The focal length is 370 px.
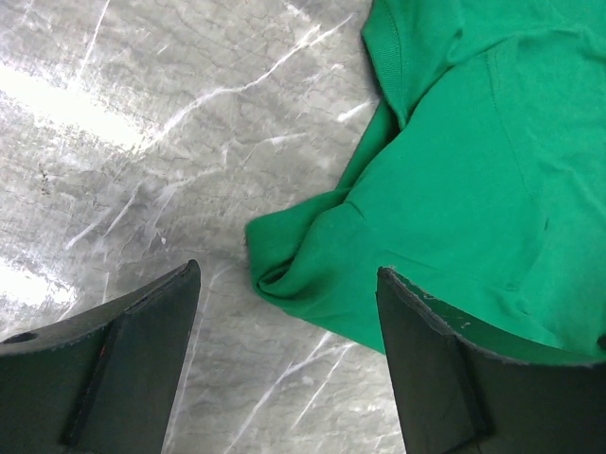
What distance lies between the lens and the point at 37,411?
61 mm

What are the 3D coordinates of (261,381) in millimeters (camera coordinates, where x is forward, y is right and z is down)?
(209, -23, 86)

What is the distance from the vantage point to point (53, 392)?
64 mm

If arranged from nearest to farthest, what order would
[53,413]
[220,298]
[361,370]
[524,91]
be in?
1. [53,413]
2. [220,298]
3. [361,370]
4. [524,91]

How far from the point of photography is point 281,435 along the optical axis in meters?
0.220

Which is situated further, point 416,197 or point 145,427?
point 416,197

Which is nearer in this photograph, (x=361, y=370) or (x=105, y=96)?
(x=105, y=96)

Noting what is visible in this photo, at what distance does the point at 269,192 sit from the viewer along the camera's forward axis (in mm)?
197

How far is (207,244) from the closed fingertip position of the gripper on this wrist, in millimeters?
55

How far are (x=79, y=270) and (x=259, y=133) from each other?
0.105 metres

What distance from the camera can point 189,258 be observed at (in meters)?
0.182

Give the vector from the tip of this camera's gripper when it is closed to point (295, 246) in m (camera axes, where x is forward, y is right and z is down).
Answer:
(0.049, 0.003, -0.009)

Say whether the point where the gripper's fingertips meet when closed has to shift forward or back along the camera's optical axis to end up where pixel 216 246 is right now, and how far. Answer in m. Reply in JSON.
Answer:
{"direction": "forward", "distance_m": 0.038}

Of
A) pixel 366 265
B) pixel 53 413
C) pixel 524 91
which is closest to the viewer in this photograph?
pixel 53 413

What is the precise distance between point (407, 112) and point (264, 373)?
172 millimetres

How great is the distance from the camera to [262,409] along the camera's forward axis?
0.212 m

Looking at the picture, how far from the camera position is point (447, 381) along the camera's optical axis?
7.7 cm

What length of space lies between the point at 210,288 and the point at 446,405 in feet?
0.444

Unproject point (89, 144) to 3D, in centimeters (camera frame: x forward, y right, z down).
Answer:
(15.6, -9.0, -3.6)

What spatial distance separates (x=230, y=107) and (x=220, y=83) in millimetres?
12

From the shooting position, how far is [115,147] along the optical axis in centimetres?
16.1

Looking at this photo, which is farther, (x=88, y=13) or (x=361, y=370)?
(x=361, y=370)

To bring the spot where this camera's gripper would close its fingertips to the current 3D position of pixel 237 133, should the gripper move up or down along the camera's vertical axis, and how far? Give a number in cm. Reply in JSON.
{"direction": "up", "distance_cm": 6.5}

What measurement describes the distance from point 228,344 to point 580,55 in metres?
0.354

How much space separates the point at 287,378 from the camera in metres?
0.217

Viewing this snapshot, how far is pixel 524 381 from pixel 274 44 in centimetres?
18.4

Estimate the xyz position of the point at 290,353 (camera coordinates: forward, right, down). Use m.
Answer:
(0.215, -0.007, 0.072)
